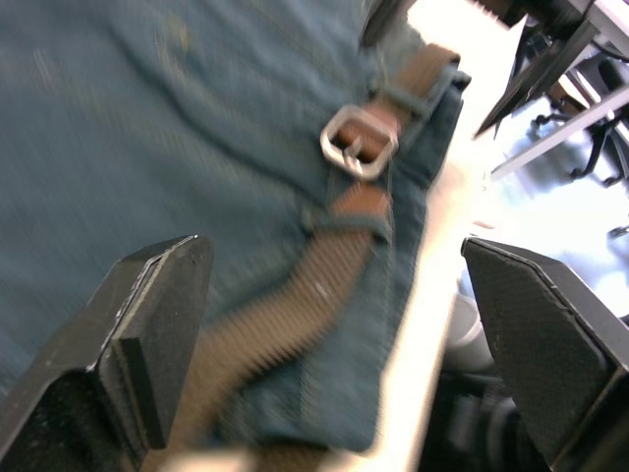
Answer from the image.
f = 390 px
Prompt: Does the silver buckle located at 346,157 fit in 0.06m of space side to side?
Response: yes

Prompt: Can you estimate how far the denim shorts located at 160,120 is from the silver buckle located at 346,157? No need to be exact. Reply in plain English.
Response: The direct distance between the silver buckle located at 346,157 and the denim shorts located at 160,120 works out to 0.10m.

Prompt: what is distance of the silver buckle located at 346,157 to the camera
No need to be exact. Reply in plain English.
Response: The distance from the camera to the silver buckle located at 346,157 is 0.22m.

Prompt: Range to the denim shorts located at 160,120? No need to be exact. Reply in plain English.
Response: The distance between the lens and the denim shorts located at 160,120 is 0.18m.

